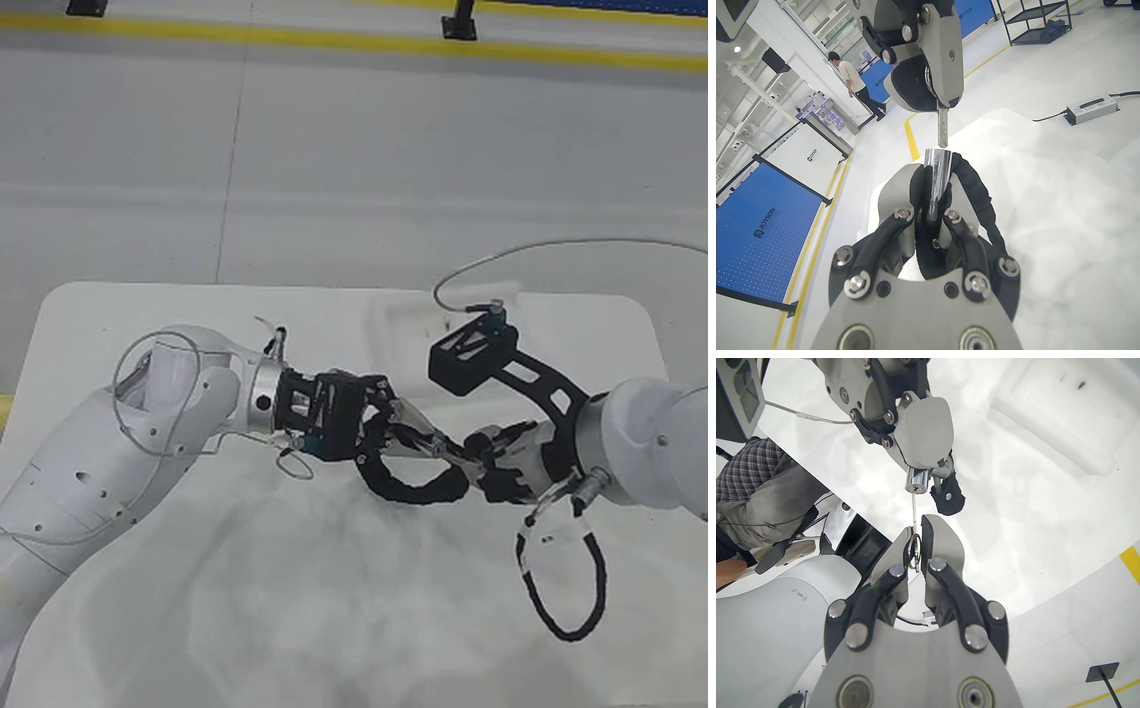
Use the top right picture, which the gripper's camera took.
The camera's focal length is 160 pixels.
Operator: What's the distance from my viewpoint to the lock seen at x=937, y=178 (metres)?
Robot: roughly 0.11 m
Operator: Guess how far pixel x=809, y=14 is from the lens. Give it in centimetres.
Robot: roughly 396 cm
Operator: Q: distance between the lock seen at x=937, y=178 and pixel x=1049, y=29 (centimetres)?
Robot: roughly 303 cm
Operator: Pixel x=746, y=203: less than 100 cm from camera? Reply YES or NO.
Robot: NO
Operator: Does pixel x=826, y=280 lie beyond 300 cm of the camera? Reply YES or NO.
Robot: NO
